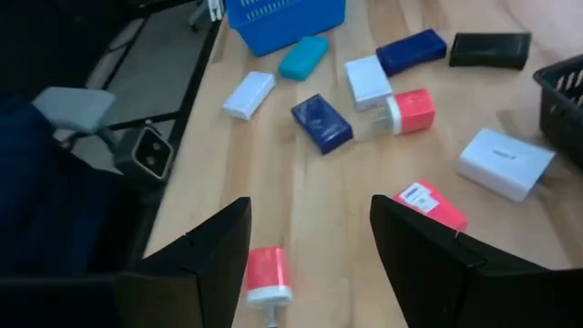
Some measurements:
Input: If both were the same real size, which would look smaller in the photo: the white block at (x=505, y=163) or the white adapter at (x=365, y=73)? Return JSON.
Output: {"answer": "the white adapter"}
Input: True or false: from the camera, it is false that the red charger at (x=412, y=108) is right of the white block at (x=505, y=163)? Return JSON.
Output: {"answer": "true"}
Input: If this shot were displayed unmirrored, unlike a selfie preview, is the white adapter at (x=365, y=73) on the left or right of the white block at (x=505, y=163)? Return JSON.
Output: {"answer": "left"}
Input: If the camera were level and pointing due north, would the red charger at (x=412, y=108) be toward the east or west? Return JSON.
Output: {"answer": "east"}
